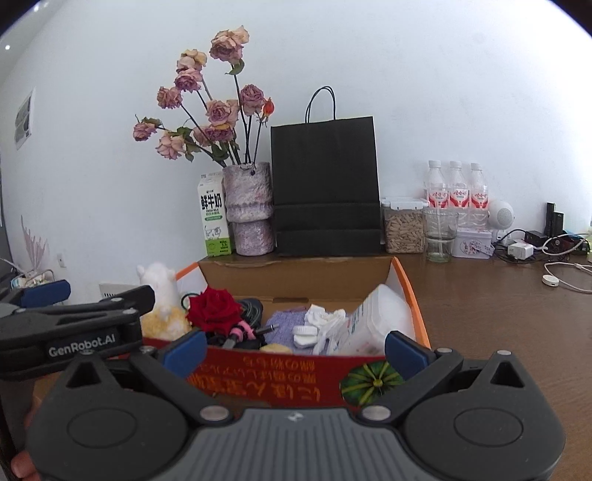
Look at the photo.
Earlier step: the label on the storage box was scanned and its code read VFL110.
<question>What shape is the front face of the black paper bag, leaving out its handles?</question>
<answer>Roughly rectangular</answer>
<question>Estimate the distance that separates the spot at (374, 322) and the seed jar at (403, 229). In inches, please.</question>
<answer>18.0</answer>
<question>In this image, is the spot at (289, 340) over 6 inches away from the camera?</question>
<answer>Yes</answer>
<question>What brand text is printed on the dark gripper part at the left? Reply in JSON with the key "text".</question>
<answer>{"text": "GenRobot"}</answer>
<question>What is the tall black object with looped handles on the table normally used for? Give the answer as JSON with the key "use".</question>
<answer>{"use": "carrying shopping or gifts"}</answer>
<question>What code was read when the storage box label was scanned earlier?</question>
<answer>The code read from the storage box label was VFL110.</answer>
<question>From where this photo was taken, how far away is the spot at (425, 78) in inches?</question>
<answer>21.8</answer>
